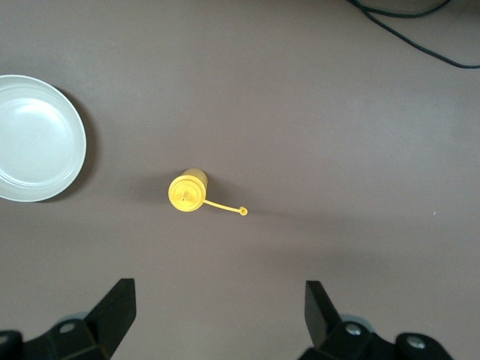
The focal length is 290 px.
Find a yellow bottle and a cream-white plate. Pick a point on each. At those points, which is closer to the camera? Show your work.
Yellow bottle: at (187, 190), depth ≈ 35.8 cm
Cream-white plate: at (42, 131), depth ≈ 47.3 cm
Comparison: 35.8 < 47.3
Answer: yellow bottle
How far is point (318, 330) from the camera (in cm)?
12.2
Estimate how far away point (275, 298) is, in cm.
54.8
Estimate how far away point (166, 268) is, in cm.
52.6
